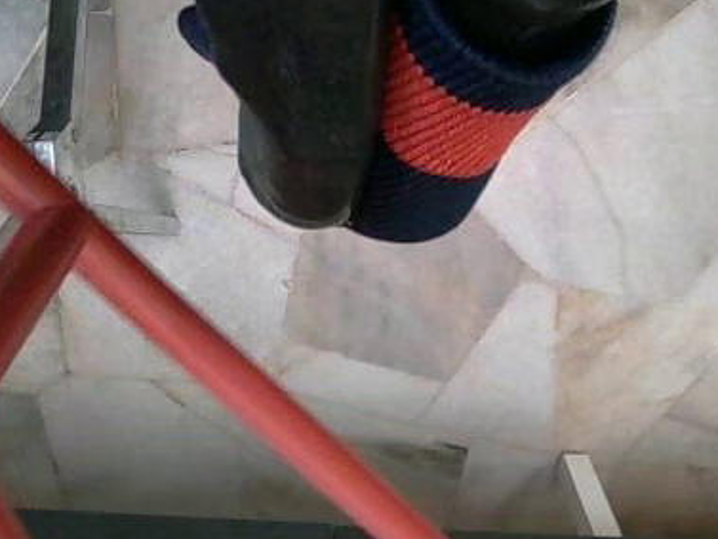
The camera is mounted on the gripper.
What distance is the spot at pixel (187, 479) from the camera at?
about 39.8in

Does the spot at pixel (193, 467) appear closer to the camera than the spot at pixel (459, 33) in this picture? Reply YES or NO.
NO

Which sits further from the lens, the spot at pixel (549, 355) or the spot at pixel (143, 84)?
the spot at pixel (549, 355)

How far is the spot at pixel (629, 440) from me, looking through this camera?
about 41.4in

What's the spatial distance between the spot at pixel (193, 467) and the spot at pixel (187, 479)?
about 0.9in

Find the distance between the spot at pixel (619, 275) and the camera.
about 35.4in

